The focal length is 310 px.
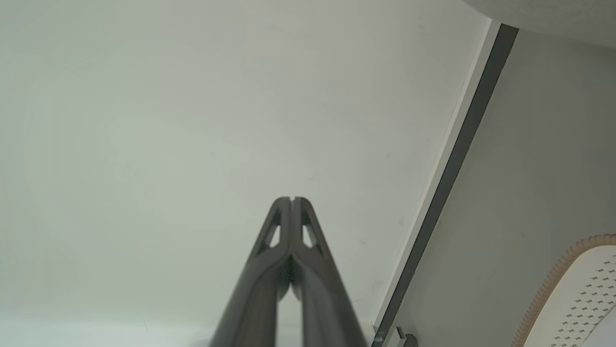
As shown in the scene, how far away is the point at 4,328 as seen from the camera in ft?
3.00

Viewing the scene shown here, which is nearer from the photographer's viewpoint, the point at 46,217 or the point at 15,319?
the point at 46,217

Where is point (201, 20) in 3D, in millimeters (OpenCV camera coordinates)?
(-198, -281, 577)

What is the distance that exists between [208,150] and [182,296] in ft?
1.67

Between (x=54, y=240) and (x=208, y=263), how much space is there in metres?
0.40

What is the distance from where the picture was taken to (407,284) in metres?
0.99

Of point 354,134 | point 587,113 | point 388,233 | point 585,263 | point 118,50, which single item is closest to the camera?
point 585,263

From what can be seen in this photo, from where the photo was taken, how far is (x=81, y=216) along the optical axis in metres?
0.75

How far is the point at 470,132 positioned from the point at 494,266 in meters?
0.30

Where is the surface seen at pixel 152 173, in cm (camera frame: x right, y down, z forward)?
(-36.5, 0.0, 71.6)

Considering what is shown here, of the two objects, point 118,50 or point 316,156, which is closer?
point 118,50

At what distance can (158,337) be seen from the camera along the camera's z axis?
1.02 meters

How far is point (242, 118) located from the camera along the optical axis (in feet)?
2.22

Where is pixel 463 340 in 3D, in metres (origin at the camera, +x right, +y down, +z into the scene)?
(0.369, 0.400, 0.737)

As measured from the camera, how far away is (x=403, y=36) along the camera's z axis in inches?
24.95

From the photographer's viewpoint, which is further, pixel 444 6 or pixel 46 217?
pixel 46 217

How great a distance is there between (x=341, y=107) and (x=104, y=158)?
0.54 metres

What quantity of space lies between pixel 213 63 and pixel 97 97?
0.25 meters

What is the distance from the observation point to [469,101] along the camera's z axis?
2.304ft

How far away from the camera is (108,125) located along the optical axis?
2.131 ft

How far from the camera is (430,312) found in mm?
877

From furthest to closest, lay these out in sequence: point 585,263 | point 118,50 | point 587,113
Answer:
point 118,50, point 587,113, point 585,263

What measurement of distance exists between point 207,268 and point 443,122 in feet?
2.40
